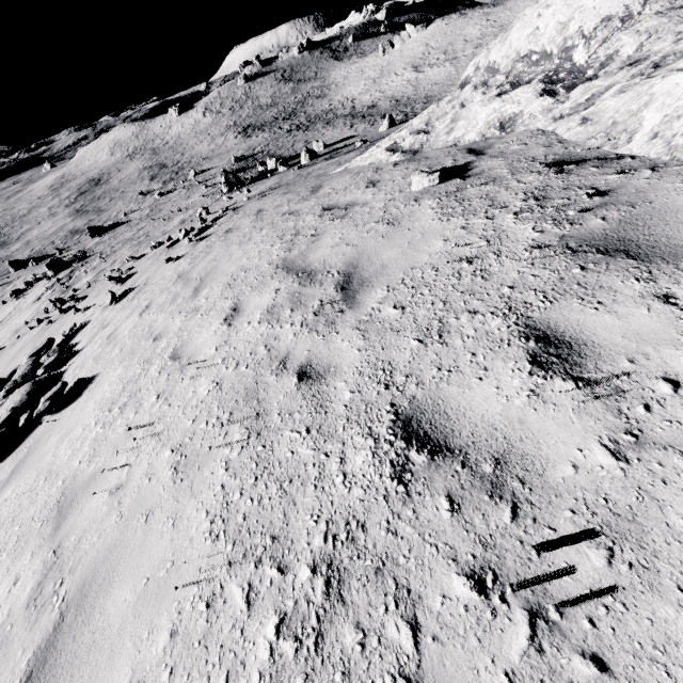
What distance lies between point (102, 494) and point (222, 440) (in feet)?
5.10

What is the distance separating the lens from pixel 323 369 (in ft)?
10.6

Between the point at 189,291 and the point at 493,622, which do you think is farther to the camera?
the point at 189,291

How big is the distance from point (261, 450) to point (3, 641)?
2.59 metres

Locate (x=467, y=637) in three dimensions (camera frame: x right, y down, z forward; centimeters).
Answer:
(55, 129, 149)

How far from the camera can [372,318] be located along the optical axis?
11.4ft

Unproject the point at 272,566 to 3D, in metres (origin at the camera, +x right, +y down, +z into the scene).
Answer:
(-0.42, 1.38, 2.10)

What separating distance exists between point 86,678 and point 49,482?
10.2ft

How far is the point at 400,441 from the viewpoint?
233cm

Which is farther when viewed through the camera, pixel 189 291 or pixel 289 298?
pixel 189 291

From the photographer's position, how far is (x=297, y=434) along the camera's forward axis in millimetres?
2791

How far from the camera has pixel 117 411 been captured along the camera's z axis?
4.81 m

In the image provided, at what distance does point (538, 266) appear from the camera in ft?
9.69

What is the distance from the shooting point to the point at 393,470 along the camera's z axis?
2201 mm

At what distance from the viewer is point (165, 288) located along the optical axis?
8.38 metres

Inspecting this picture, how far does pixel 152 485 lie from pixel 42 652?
1229 mm

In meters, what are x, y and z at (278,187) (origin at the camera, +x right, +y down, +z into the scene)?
(-2.56, -6.21, 13.76)

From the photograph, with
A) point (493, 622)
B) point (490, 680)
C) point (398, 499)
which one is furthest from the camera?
point (398, 499)

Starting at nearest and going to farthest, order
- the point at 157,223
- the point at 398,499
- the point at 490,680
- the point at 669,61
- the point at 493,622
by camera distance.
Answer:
the point at 490,680 < the point at 493,622 < the point at 398,499 < the point at 669,61 < the point at 157,223

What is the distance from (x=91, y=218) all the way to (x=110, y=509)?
2573 inches

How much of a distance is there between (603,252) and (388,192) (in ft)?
13.5

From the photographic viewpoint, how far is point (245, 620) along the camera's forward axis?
1943 millimetres
